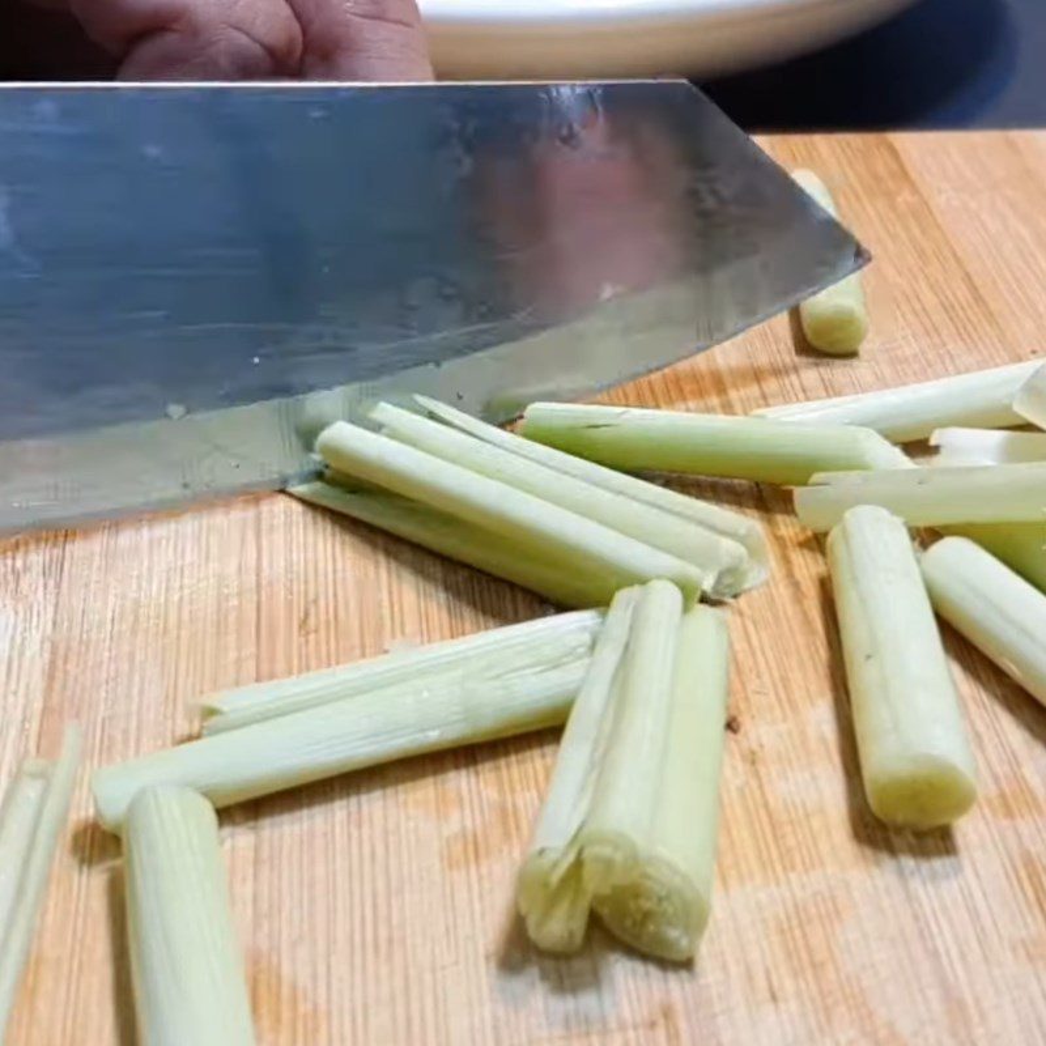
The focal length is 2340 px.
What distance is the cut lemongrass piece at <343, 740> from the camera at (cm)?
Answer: Depth: 23.5 cm.
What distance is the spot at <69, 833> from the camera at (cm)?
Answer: Depth: 23.3 cm.
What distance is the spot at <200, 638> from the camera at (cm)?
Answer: Depth: 25.4 cm.
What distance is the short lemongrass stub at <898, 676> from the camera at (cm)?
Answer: Depth: 23.7 cm.
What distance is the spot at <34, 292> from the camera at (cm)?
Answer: Depth: 26.4 cm.
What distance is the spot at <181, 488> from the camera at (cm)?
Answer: Depth: 27.2 cm.
